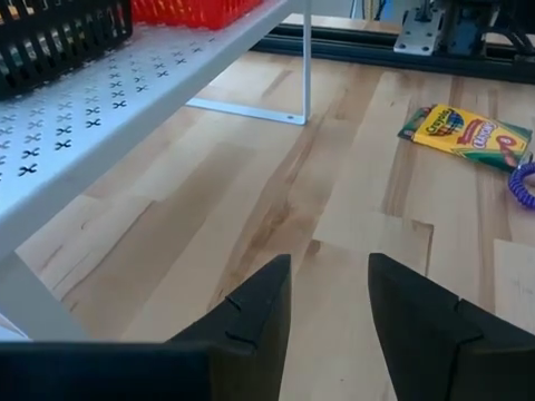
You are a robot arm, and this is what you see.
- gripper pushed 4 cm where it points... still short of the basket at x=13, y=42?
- yes
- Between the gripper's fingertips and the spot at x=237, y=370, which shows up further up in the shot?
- the gripper's fingertips
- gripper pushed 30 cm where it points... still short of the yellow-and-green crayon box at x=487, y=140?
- no
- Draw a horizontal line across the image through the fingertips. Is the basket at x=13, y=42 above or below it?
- above
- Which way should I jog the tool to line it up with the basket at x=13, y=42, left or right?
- left
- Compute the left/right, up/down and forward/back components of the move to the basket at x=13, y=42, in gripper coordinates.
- 13.1 cm left, 6.8 cm up, 6.8 cm forward
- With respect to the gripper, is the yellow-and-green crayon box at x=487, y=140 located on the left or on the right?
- right
